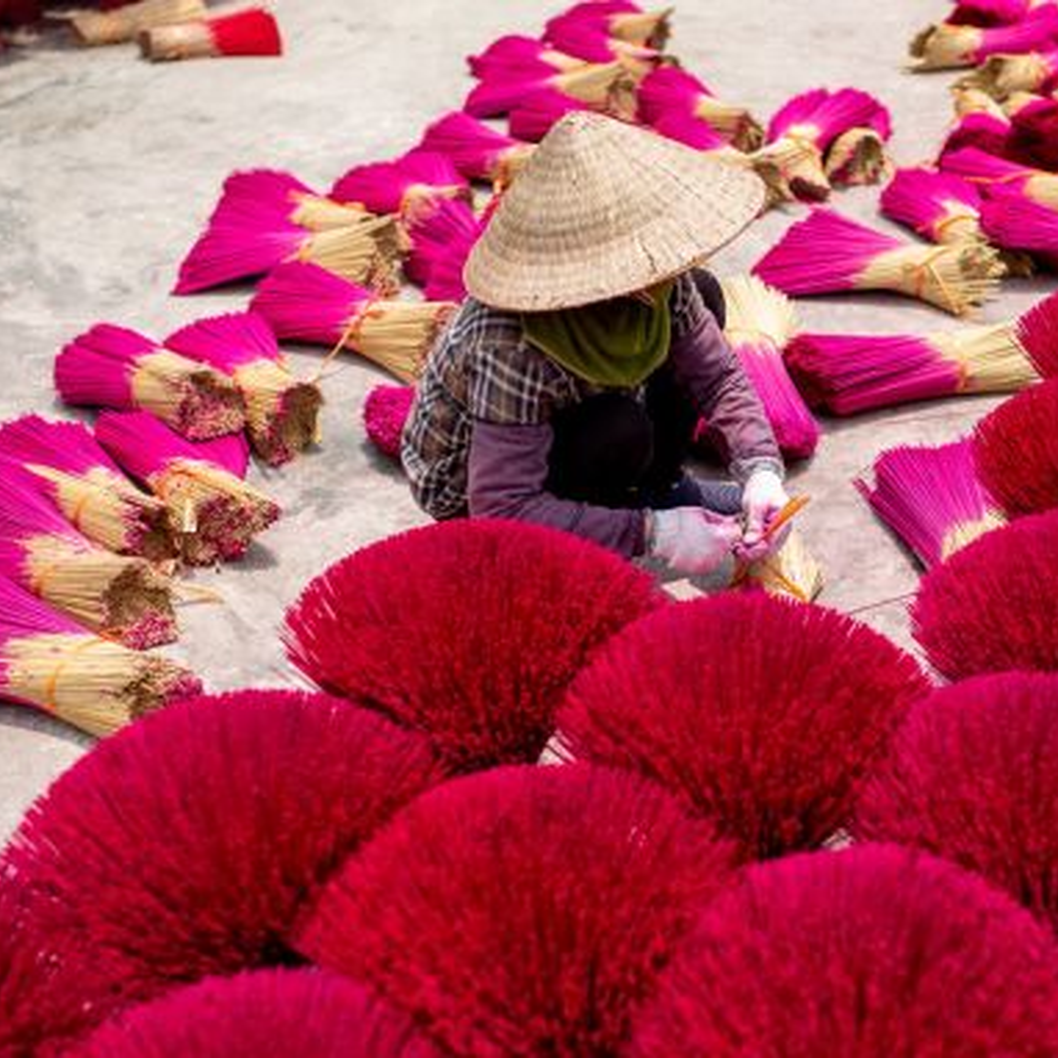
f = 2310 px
distance the fanned-out incense bundle at (x=9, y=655) and the woven bamboo hat at (x=605, y=217)
Measure in m.
0.98 meters
Find the depth of the fanned-out incense bundle at (x=9, y=655). Measure in m.
3.04 meters
Out of the point at (x=306, y=530) and the woven bamboo hat at (x=605, y=217), which one is the farther away?
the point at (x=306, y=530)
Next: the point at (x=574, y=275) or the point at (x=145, y=774), which is closer to the camera?
the point at (x=145, y=774)
need distance the point at (x=574, y=275) to the point at (x=145, y=774)
Measure in m.
0.95 meters
What depth would a depth sensor at the camera report for the point at (x=718, y=547) in m?
3.17 meters
